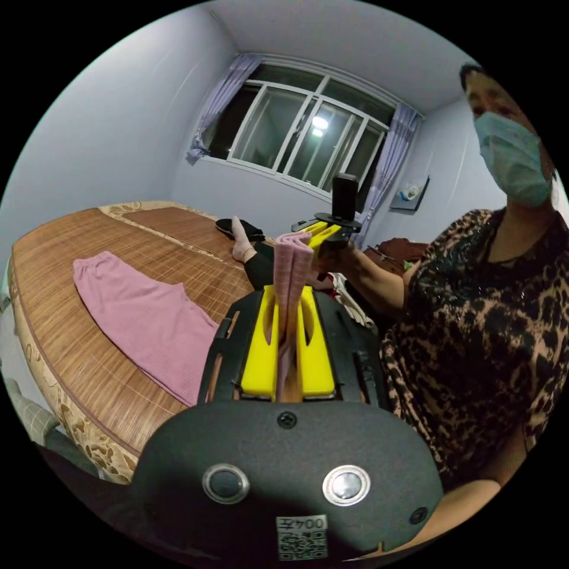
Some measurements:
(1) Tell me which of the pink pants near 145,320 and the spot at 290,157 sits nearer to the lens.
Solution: The pink pants near 145,320.
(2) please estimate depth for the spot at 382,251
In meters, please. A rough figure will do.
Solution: 1.63 m.
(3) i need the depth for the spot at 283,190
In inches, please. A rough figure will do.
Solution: 79 in.
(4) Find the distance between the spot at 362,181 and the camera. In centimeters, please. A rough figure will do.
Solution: 189 cm.
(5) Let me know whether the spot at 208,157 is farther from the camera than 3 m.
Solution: No.
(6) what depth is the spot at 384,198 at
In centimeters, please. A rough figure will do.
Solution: 186 cm.
